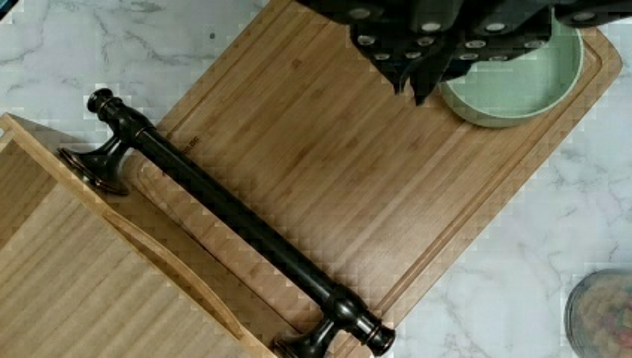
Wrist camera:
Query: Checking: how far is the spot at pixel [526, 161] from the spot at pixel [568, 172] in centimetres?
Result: 4.7 cm
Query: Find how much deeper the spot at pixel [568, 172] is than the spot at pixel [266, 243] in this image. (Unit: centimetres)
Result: 7.1 cm
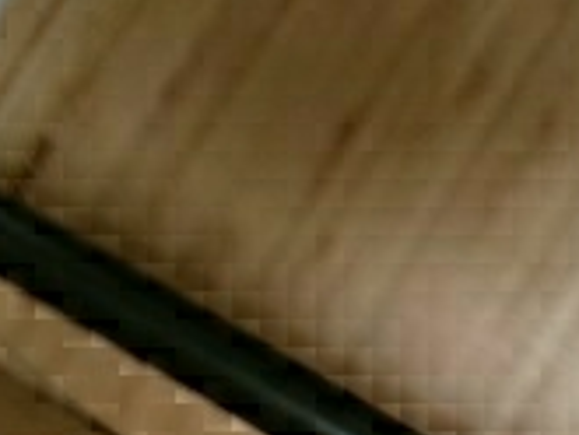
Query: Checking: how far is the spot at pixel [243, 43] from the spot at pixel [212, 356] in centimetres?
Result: 12.7 cm
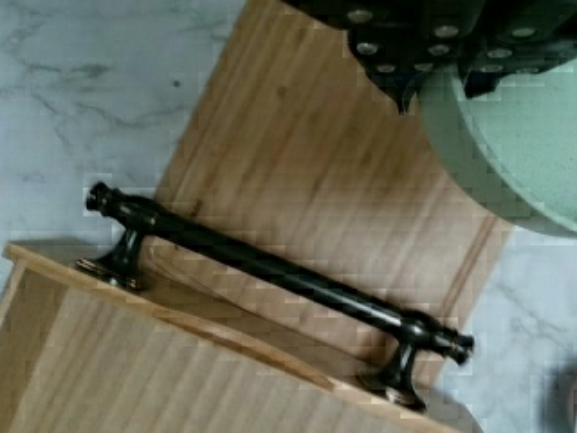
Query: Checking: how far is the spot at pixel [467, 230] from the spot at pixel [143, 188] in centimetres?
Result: 29.5 cm
